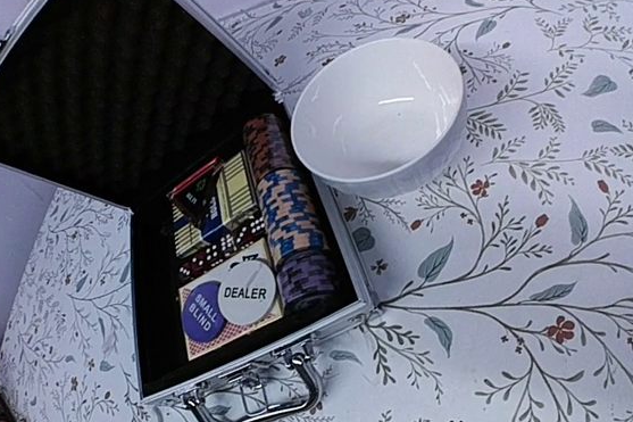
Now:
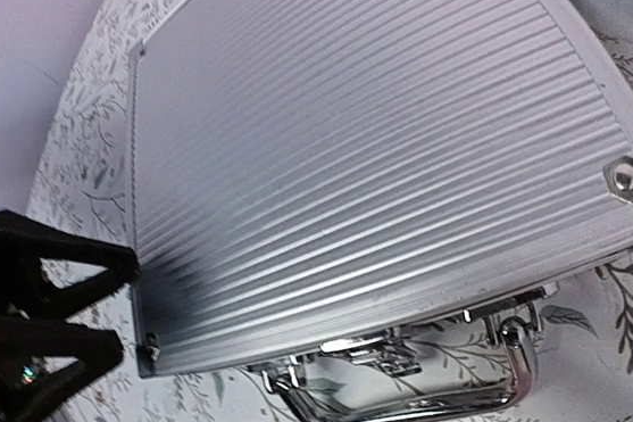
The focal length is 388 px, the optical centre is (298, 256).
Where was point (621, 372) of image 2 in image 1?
[379, 384]
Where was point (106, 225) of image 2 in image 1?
[85, 319]
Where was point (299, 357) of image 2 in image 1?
[199, 384]
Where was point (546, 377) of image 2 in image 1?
[335, 390]
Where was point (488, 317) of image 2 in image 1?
[284, 353]
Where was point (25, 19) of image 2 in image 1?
hidden
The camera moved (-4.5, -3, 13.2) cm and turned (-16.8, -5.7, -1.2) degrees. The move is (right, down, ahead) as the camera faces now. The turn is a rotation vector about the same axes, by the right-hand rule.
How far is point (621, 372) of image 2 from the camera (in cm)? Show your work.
In image 1: (379, 384)
Lens distortion: too large to triangulate
Depth ≈ 10.3 cm
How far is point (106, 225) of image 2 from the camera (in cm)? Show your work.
In image 1: (85, 319)
Lens distortion: too large to triangulate
Depth ≈ 32.5 cm
